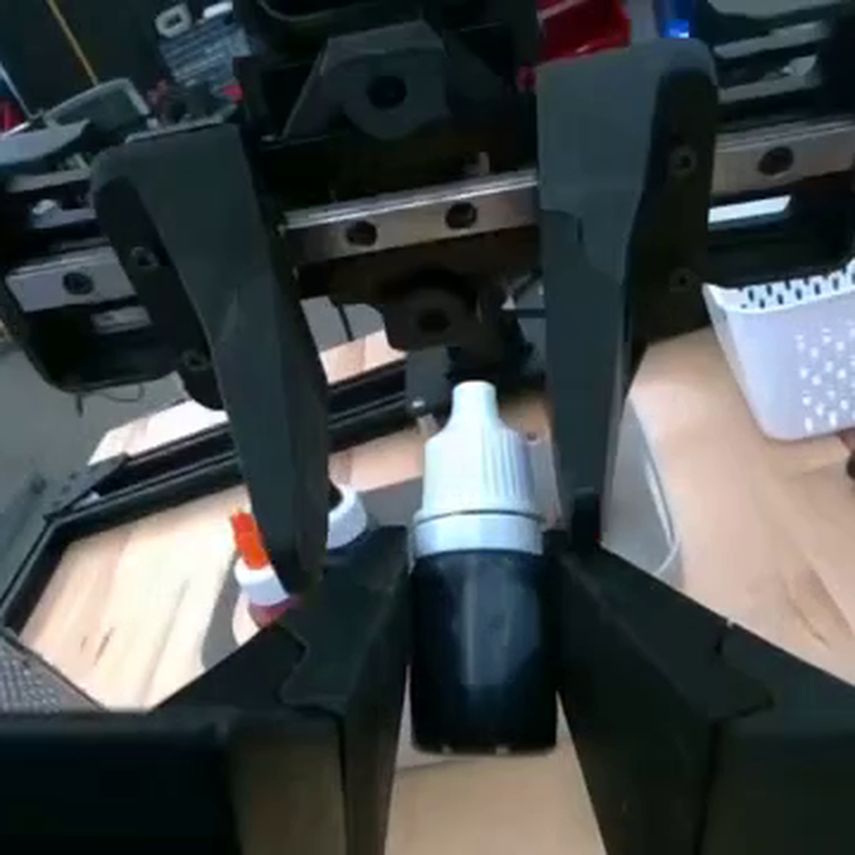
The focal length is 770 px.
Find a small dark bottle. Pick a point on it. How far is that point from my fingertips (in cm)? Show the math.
Where the fingertips would meet: at (481, 568), depth ≈ 11.0 cm
Small dark bottle: at (480, 668), depth ≈ 9.2 cm
Forward = object depth − fingertip depth = 9.2 − 11.0 = -1.8 cm
Right of the fingertips ≈ -0.2 cm
Down from the fingertips ≈ 0.9 cm
Total distance = √(forward² + right² + down²) = √((-1.8)² + (-0.2)² + 0.9²) = 2.0 cm
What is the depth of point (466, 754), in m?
0.09
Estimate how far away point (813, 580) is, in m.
0.32
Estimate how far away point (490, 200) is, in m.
0.14
